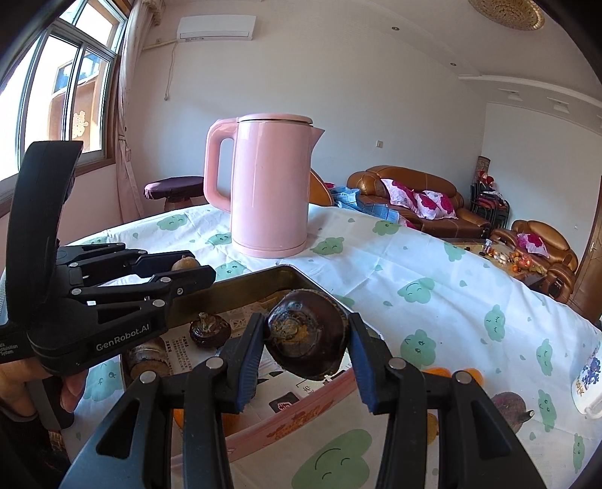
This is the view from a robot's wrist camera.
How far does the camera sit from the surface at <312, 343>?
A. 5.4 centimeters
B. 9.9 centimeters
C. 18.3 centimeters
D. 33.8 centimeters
B

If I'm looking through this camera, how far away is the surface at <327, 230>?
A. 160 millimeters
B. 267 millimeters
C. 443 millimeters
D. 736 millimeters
C

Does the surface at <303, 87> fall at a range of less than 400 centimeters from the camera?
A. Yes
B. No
A

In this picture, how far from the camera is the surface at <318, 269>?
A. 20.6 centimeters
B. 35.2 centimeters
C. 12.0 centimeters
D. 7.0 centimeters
B

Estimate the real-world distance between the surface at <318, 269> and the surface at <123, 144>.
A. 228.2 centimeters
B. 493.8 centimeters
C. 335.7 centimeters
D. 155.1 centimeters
A

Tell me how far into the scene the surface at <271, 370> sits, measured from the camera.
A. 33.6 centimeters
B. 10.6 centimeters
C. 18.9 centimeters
C

